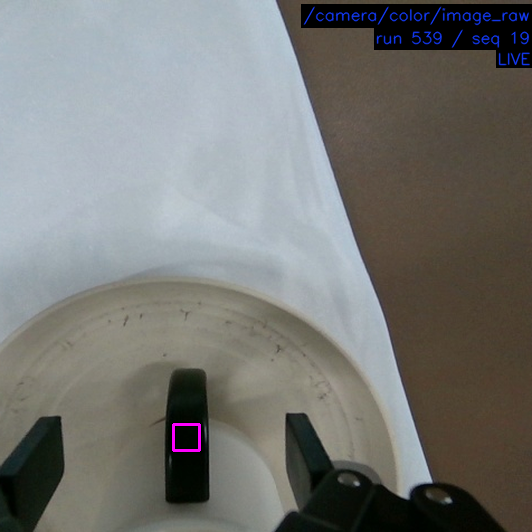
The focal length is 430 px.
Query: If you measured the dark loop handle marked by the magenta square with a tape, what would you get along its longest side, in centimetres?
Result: 5.5 centimeters
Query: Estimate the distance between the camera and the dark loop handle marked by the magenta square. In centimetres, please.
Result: 16.4 centimeters
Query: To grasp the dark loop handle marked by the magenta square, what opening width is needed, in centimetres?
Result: 1.7 centimeters
